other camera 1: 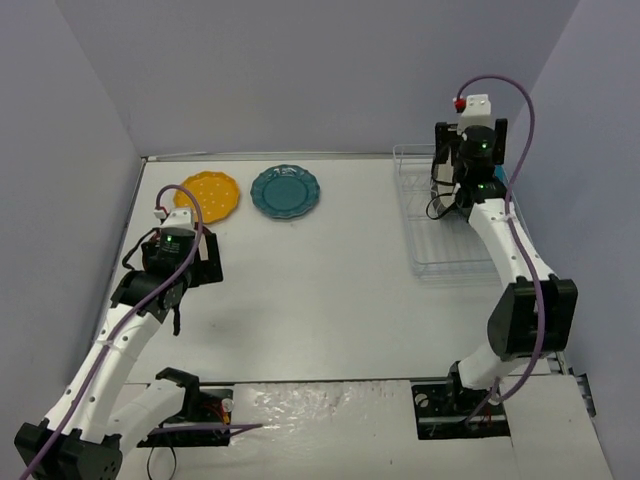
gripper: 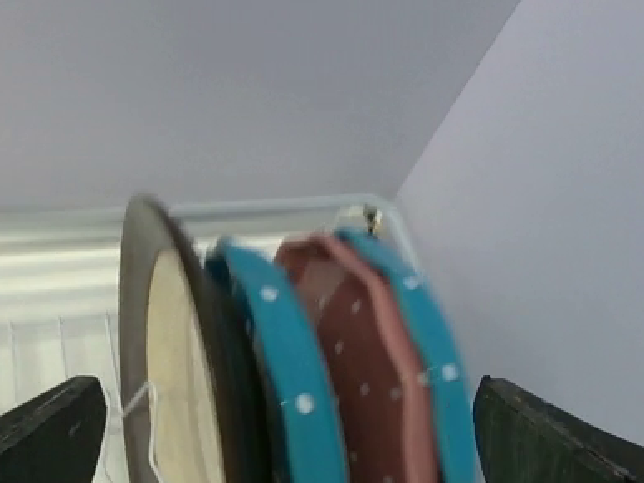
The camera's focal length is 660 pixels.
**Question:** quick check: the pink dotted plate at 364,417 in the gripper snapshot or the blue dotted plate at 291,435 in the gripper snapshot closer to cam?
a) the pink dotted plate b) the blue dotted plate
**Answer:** b) the blue dotted plate

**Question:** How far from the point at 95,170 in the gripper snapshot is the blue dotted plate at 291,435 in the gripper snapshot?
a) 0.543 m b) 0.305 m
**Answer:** b) 0.305 m

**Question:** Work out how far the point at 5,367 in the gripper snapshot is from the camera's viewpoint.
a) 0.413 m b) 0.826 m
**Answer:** a) 0.413 m

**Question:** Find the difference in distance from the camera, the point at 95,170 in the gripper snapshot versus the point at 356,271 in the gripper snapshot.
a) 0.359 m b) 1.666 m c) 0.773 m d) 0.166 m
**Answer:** d) 0.166 m

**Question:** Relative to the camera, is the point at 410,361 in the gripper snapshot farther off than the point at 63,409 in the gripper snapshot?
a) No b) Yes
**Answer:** b) Yes

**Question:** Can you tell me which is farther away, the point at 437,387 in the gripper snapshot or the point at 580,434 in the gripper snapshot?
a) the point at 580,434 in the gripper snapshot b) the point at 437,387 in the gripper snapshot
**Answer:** b) the point at 437,387 in the gripper snapshot

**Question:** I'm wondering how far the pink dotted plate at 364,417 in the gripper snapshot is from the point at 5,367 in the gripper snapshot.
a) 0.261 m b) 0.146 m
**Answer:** a) 0.261 m

